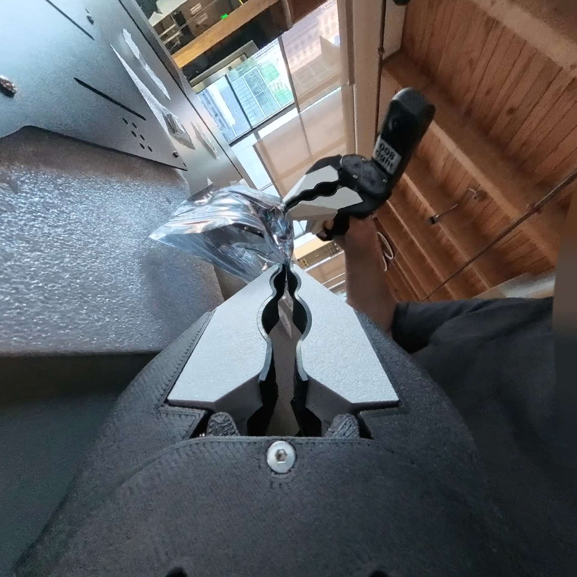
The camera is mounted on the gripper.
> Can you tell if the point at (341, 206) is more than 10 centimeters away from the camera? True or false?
True.
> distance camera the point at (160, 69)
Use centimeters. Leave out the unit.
37.7
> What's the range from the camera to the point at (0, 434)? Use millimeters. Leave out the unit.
53
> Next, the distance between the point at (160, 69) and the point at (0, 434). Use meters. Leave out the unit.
0.511
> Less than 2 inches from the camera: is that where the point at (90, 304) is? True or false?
False.
